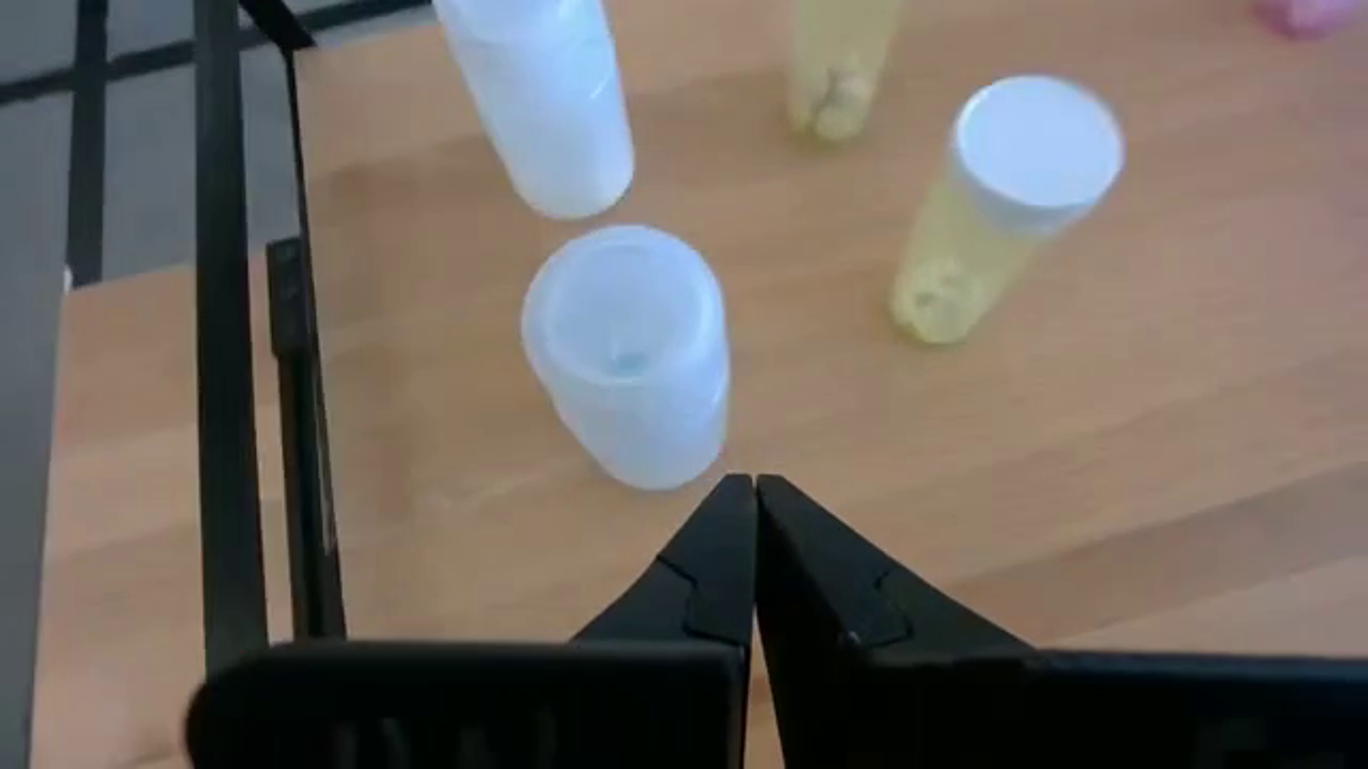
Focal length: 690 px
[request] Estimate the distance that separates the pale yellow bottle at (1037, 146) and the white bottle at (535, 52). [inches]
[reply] I'd say 3.7 inches.
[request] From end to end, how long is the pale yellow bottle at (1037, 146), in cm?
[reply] Roughly 5.8 centimetres.
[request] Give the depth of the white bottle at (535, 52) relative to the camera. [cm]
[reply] Estimated at 13.4 centimetres.
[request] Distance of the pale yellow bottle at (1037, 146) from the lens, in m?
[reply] It's about 0.114 metres away.
